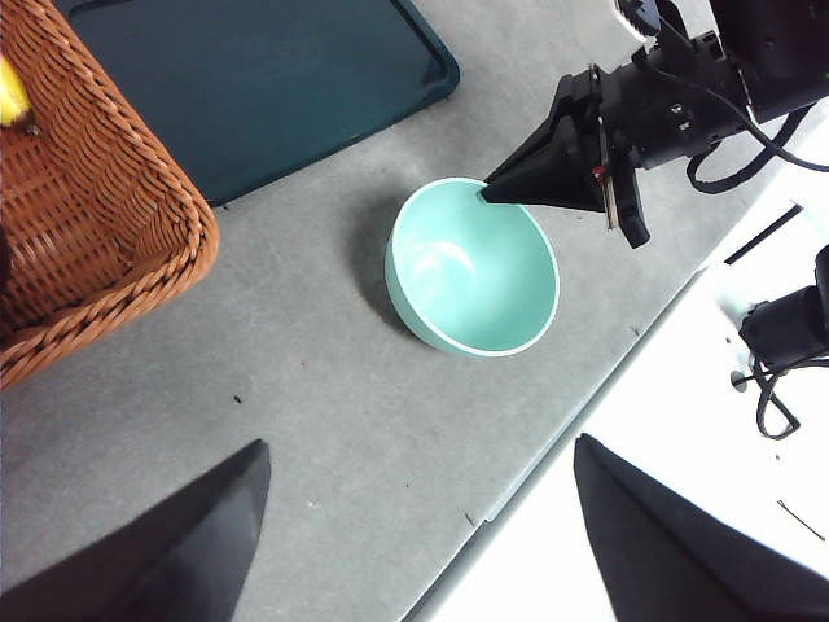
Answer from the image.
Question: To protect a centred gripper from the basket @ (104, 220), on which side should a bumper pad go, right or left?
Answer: left

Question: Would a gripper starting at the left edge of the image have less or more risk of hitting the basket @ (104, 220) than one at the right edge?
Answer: more

